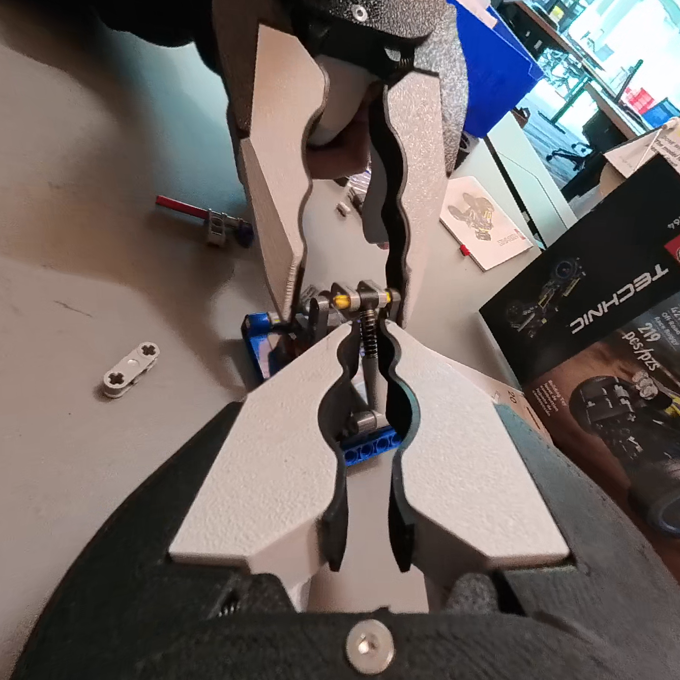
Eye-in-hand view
So which is further, the spot at pixel (367,294) or the connector at (216,233)? the connector at (216,233)
I need to know: is the spot at pixel (678,43) over 70 in from the camera? yes
Guess how far the spot at pixel (168,670) is from the lens. ~1.8 in
If you stretched a string from the connector at (216,233) straight to the spot at pixel (678,43), how long would it be? ~259.7 in
How far from the camera would you say the spot at pixel (107,263) is? ~7.1 in
The spot at pixel (297,128) and the spot at pixel (16,493): which is further from the camera? the spot at pixel (297,128)
distance from camera to the spot at pixel (481,674)? ~1.7 in
What's the as-the-crow-flies distance from the spot at pixel (107,263) to the spot at pixel (16,493)? ~3.8 in
